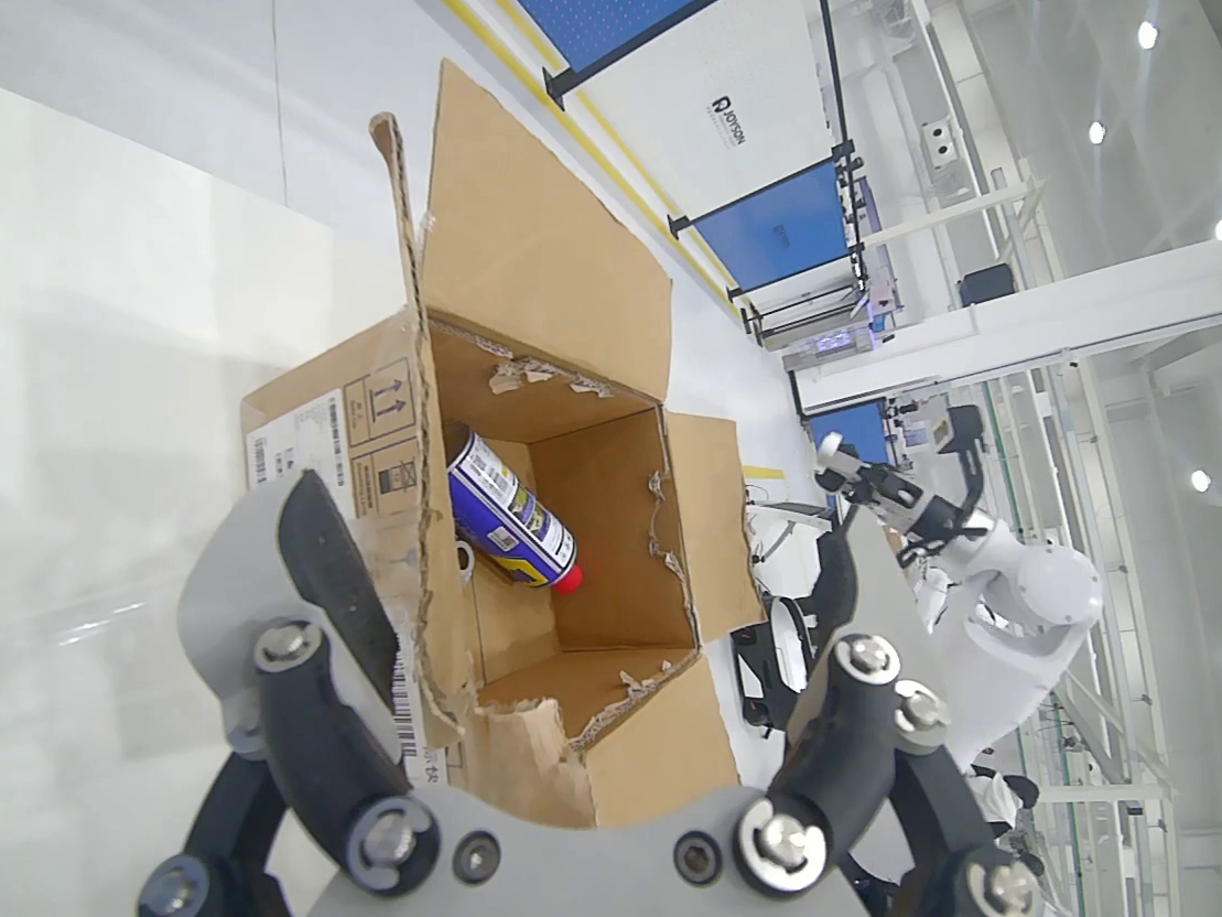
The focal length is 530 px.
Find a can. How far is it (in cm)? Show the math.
Pixel: (501, 517)
Edges: (472, 543), (529, 489)
Apparent size = sqrt((529 - 472)^2 + (543 - 489)^2) = 79 px
True size ≈ 6.5 cm
Depth = focal length * true size / apparent size = 530 * 6.5 / 79 = 43.6 cm
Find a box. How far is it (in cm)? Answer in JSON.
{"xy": [608, 703], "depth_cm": 35.2}
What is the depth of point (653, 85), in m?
2.371
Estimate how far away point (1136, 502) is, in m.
4.722
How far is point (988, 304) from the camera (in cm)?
455.4
